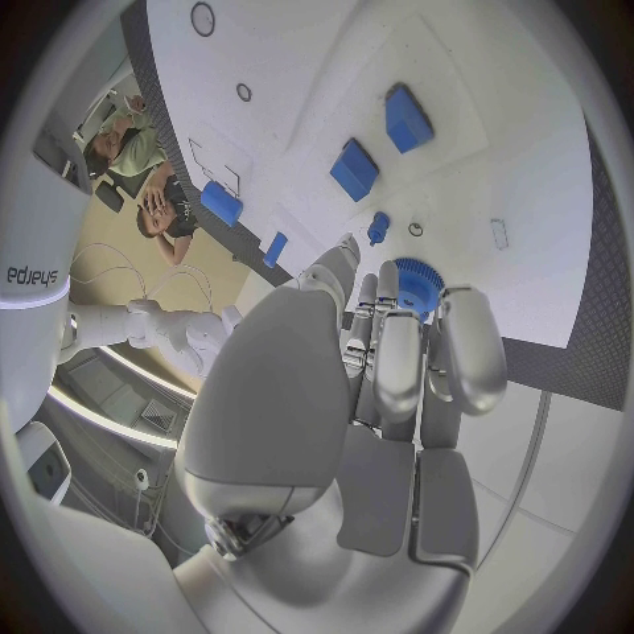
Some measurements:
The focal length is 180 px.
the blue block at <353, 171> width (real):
2.1 centimeters.
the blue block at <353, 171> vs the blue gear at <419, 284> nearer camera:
The blue block.
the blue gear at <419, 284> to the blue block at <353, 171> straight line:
10.0 centimeters.
